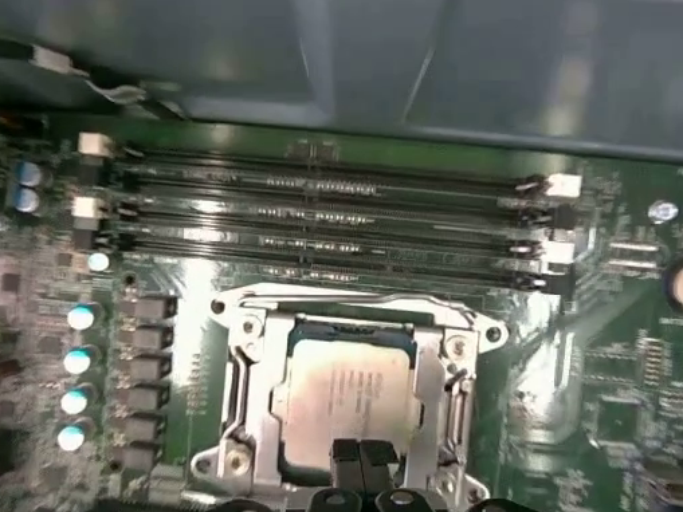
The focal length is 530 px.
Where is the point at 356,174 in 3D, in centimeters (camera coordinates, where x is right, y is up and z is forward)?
(0.5, 2.8, 18.3)

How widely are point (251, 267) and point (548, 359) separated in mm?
108

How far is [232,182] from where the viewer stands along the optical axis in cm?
18.4

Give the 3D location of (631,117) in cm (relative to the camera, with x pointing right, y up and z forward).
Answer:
(7.8, 3.7, 14.5)

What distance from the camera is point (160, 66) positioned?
14.3 cm

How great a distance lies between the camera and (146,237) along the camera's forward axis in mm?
184

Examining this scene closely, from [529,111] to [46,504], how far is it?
210 mm

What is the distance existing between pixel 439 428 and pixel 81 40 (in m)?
0.156

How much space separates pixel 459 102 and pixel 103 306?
0.137 m

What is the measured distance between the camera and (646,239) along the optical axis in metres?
0.184

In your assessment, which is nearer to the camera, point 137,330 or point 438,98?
point 438,98

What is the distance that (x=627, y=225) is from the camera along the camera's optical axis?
0.605 feet

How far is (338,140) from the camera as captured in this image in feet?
0.604

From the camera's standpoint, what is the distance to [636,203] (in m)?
0.184

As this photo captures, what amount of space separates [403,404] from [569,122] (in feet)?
0.334

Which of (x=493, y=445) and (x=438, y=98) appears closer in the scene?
(x=438, y=98)

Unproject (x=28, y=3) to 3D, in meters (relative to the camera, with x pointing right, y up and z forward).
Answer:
(-0.065, 0.053, 0.108)

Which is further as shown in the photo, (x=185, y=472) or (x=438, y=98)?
(x=185, y=472)

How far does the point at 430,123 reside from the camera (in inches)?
6.77

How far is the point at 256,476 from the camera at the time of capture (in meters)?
0.181

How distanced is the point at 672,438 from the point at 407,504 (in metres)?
0.127
